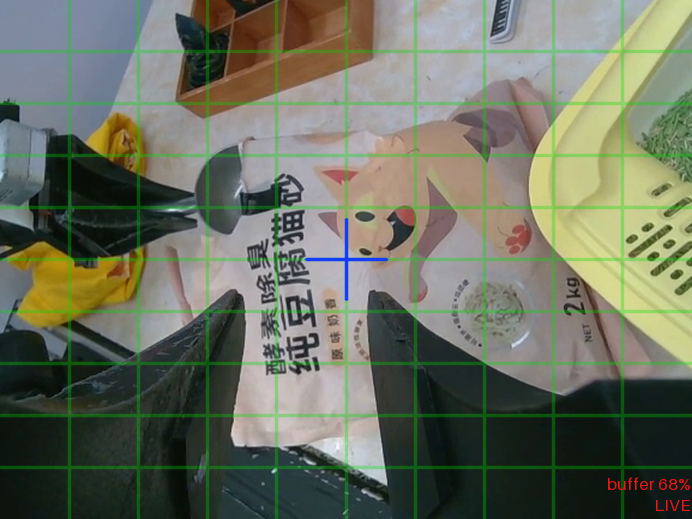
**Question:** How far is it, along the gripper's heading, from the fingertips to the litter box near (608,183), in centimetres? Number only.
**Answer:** 10.3

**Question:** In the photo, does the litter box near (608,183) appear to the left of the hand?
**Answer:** No.

